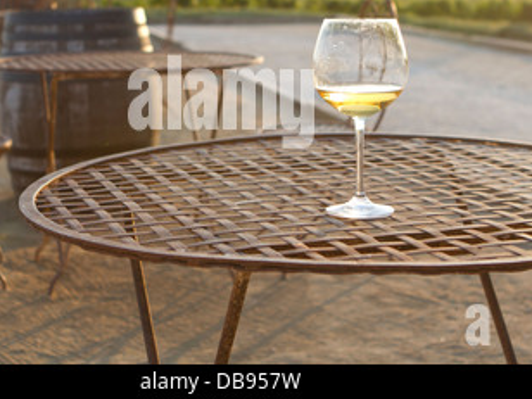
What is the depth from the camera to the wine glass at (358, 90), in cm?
150.4
